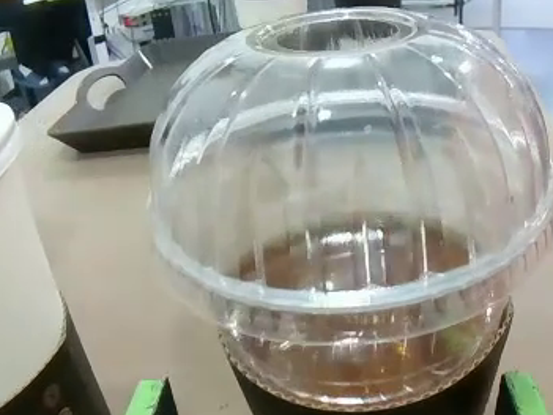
the spot at pixel 68,370 depth from viewpoint ... 7.0 inches
the spot at pixel 19,49 depth from viewpoint ... 108.1 inches
the spot at pixel 66,335 depth from viewpoint ... 7.1 inches
the spot at pixel 300,144 depth from viewpoint ... 3.7 inches
the spot at pixel 74,316 depth from viewpoint ... 12.9 inches
